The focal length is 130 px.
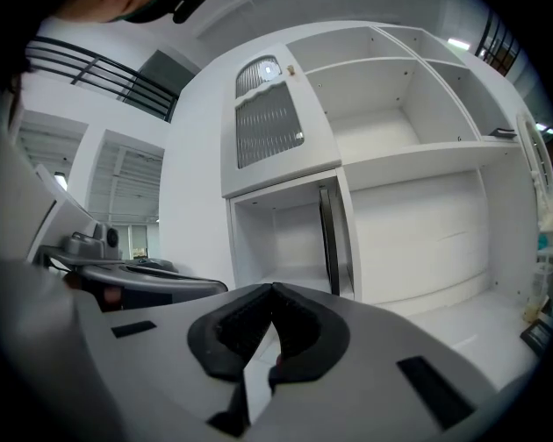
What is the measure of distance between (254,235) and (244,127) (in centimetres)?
32.4

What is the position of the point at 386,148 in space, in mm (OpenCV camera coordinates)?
(425, -277, 384)

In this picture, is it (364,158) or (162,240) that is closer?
(364,158)

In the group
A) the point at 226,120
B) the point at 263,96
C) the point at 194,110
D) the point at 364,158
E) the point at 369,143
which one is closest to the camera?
the point at 364,158

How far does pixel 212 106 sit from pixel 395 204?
149.4 centimetres

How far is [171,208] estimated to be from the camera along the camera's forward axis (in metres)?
1.03

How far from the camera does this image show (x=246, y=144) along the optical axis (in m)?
0.33

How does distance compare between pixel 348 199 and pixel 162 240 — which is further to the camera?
pixel 162 240

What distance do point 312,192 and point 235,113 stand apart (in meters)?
0.35

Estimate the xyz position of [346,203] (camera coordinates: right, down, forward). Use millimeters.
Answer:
(130, -33, 230)

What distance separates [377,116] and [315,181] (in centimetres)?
50.7

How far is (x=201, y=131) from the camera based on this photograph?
36.27 inches

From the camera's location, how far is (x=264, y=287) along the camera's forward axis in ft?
0.33

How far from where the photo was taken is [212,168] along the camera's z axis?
0.80m

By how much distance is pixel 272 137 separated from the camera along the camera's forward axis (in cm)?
28.9

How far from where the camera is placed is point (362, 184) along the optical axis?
37.3 centimetres

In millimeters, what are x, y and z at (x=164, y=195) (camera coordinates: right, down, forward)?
(-1172, -267, 1130)

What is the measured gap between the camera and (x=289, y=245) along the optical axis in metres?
0.52

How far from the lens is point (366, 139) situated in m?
0.42

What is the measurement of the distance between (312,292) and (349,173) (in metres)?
0.28

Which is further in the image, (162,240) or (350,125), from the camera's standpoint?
(162,240)

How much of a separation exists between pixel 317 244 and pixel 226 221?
0.51 metres

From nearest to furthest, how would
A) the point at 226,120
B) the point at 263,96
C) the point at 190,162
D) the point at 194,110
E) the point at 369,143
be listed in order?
the point at 263,96 → the point at 226,120 → the point at 369,143 → the point at 190,162 → the point at 194,110
